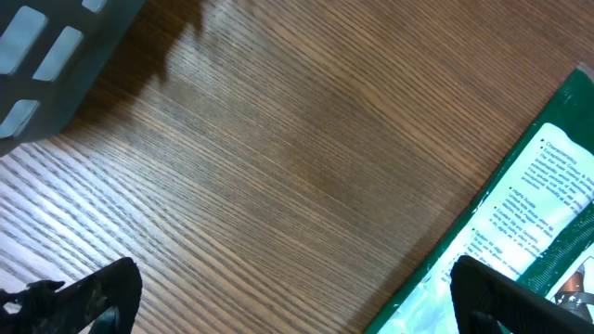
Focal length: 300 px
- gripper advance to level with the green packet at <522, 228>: 3.0in
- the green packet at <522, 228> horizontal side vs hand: right
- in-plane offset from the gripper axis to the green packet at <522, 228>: right by 5.4in, down by 1.6in
